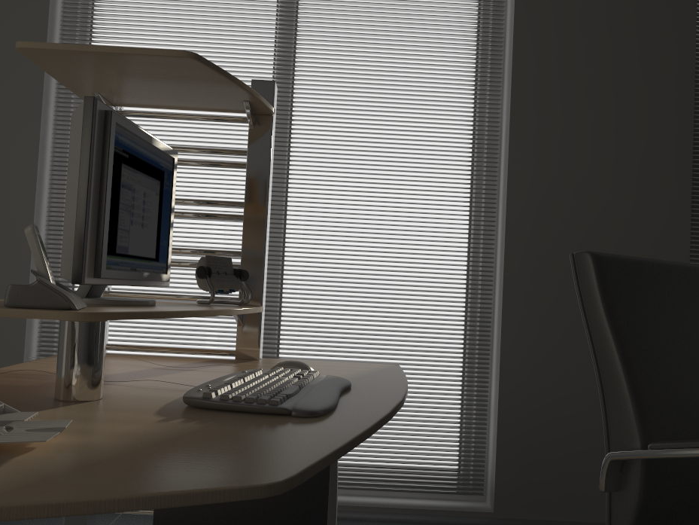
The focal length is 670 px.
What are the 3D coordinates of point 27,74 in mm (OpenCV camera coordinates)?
(-1374, -802, 2839)

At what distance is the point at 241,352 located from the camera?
1.96 m

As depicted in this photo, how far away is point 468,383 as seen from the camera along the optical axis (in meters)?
2.99

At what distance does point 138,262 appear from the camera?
1.56m

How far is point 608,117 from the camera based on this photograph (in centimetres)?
289

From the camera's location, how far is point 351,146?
9.68 feet

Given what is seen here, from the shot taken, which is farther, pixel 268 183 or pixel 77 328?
pixel 268 183

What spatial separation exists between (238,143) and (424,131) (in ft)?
2.67

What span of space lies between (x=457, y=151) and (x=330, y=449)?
221 centimetres

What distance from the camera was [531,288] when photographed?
9.35 ft

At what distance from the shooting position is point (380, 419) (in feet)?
3.77

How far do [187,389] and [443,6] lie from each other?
2.38 metres

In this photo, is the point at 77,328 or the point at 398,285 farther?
the point at 398,285

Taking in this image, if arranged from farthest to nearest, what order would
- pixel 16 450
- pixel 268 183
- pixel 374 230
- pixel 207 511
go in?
pixel 374 230 → pixel 268 183 → pixel 207 511 → pixel 16 450

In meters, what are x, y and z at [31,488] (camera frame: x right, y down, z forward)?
(-0.32, 0.23, 0.68)

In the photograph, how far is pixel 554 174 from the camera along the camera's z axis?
287cm

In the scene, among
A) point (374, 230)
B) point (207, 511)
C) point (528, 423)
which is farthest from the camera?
point (374, 230)

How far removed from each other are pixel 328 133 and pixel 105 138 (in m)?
1.76

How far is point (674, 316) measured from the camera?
4.40 feet

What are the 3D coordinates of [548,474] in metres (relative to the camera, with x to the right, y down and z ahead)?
(0.84, 0.89, 2.82)

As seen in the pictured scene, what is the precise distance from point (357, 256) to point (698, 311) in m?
1.77

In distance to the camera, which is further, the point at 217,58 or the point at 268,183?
the point at 217,58

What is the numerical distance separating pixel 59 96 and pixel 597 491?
9.54 feet
